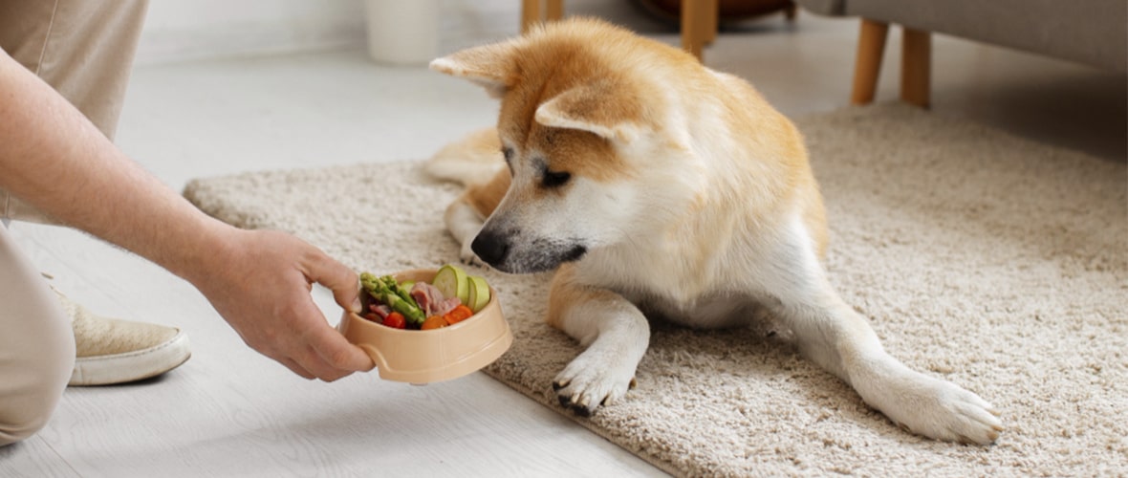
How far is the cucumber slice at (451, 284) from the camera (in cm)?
140.6
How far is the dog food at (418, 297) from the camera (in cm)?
136.2
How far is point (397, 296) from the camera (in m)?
1.343
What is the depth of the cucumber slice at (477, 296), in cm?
139.2
